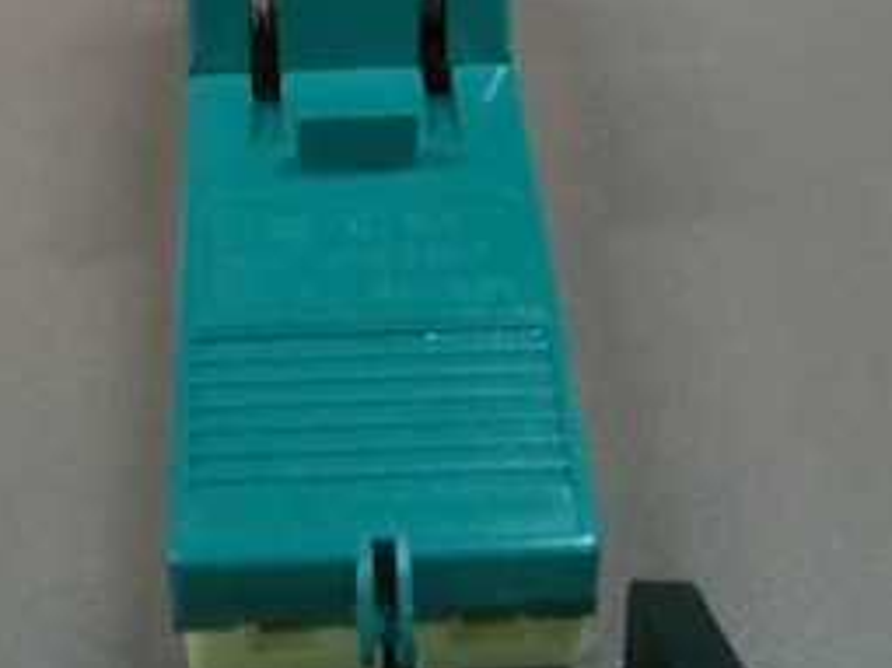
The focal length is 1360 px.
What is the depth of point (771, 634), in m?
0.155
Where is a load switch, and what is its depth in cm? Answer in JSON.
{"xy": [372, 306], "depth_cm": 15.1}
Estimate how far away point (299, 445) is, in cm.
14.0
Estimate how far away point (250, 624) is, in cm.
13.8
